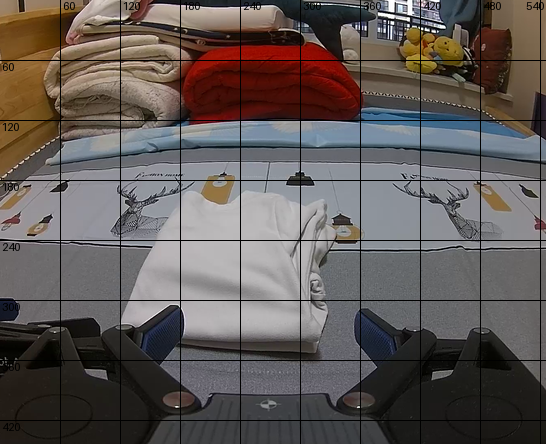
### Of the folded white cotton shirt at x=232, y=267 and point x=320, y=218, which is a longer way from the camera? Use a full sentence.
Of the folded white cotton shirt at x=232, y=267 and point x=320, y=218, the one with the larger depth is point x=320, y=218.

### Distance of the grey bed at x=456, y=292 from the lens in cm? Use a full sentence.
The grey bed at x=456, y=292 is at a depth of 35.1 centimetres.

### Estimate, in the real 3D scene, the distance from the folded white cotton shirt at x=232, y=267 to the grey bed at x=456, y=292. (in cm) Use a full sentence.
As the crow flies, the folded white cotton shirt at x=232, y=267 to the grey bed at x=456, y=292 is 29.6 centimetres.

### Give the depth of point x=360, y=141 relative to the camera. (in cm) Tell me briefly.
Measured from the camera, point x=360, y=141 is 77.7 centimetres away.

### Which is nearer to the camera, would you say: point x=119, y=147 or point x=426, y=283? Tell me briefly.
Depth-wise, of point x=119, y=147 and point x=426, y=283, the nearer is point x=426, y=283.

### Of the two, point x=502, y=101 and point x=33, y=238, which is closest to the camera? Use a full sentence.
In the comparison between point x=502, y=101 and point x=33, y=238, the closer to the camera is point x=33, y=238.

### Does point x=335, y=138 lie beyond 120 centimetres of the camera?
no

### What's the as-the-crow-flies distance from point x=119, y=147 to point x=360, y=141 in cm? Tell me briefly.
The estimated distance from point x=360, y=141 to point x=119, y=147 is 69.7 centimetres.

